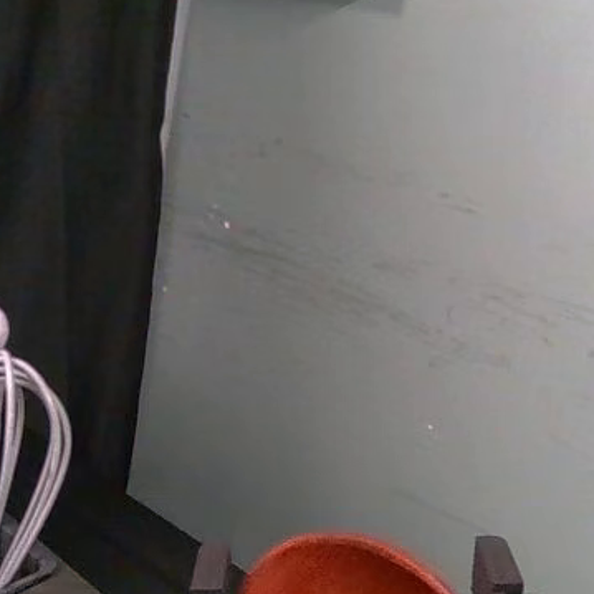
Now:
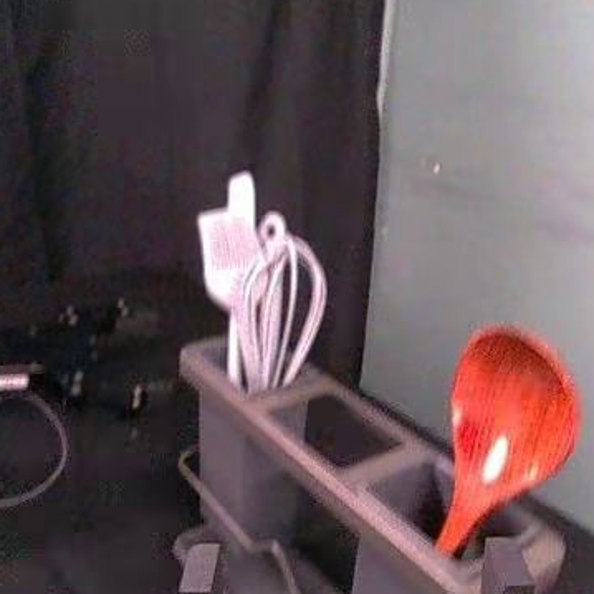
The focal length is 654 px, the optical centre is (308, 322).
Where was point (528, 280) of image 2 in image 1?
[326, 355]
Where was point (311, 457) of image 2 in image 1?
out of view
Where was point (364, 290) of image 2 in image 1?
[138, 356]
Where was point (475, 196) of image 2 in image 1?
[271, 258]
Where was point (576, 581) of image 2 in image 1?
out of view
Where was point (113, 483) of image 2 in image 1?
out of view
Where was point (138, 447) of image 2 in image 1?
out of view
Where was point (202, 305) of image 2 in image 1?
out of view
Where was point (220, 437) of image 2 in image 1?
out of view
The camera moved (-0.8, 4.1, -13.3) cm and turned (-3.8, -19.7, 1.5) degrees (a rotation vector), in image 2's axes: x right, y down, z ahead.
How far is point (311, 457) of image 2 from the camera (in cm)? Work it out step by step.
In image 1: out of view, so can't triangulate
Depth ≈ 30.3 cm
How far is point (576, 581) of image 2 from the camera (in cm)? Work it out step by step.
In image 1: out of view, so can't triangulate
Depth ≈ 46.0 cm
